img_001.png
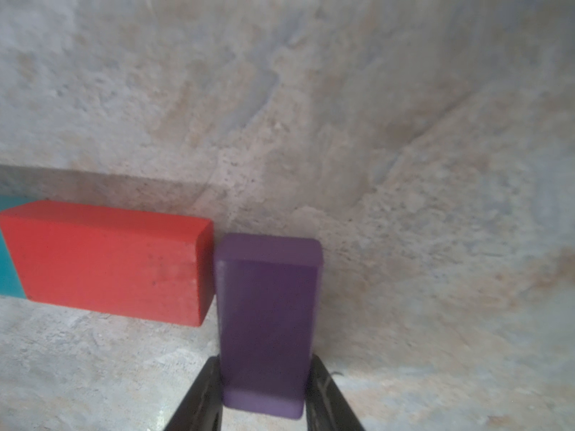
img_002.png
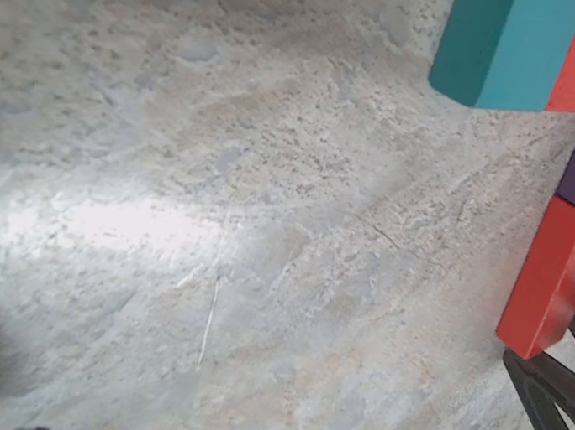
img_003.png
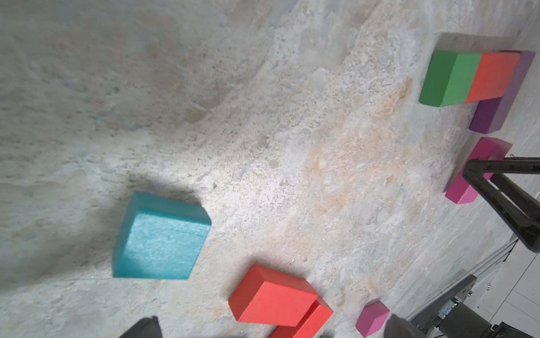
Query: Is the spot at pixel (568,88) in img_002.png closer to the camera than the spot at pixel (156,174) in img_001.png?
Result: Nope
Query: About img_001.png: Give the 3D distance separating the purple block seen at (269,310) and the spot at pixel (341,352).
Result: 44 mm
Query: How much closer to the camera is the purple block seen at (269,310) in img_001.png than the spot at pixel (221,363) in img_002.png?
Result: 67 mm
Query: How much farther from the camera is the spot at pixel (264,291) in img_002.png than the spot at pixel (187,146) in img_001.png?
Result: 62 mm
